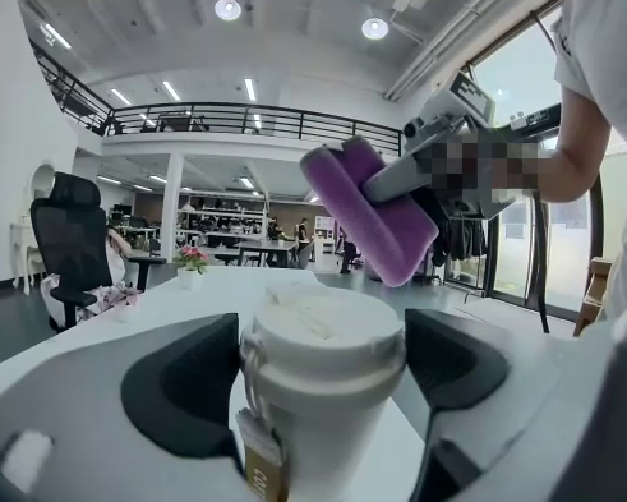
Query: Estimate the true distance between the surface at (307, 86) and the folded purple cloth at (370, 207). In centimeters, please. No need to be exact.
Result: 559 cm
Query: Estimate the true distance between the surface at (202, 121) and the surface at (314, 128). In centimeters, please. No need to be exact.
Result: 280 cm
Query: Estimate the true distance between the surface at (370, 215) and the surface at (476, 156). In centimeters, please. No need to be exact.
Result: 12 cm
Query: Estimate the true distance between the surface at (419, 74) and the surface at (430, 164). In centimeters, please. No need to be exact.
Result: 538 cm
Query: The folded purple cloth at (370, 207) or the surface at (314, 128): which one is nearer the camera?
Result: the folded purple cloth at (370, 207)
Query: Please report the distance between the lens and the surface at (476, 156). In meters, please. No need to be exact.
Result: 0.13 m
